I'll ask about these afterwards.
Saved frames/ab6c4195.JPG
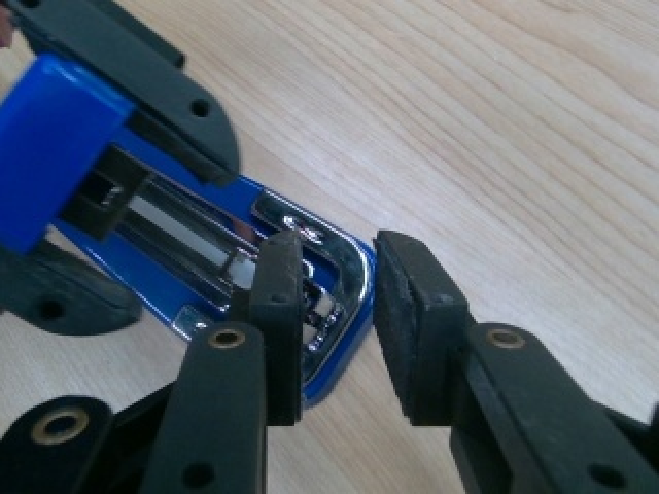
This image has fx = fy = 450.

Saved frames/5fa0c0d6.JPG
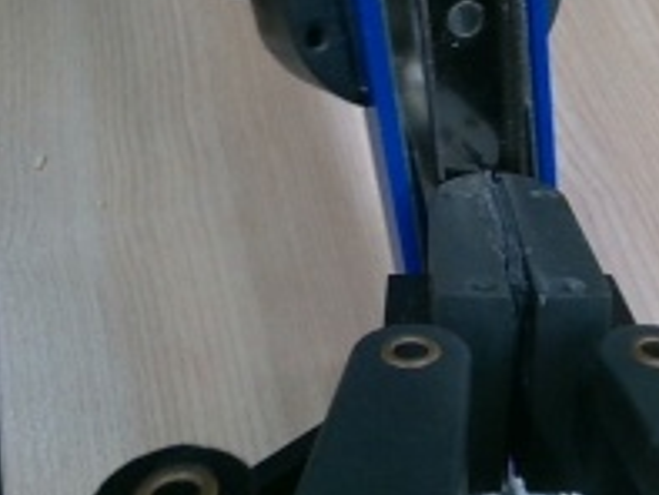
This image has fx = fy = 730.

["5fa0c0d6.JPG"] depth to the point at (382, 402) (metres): 0.06
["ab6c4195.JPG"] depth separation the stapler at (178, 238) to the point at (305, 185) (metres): 0.03
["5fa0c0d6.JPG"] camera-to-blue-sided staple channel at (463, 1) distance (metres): 0.09
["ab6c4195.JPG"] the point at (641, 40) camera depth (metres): 0.17
